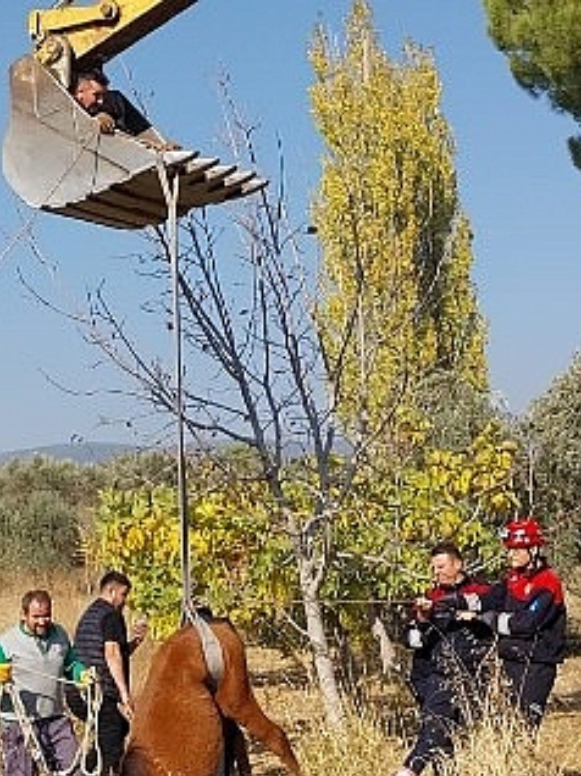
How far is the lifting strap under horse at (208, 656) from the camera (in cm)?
665.2
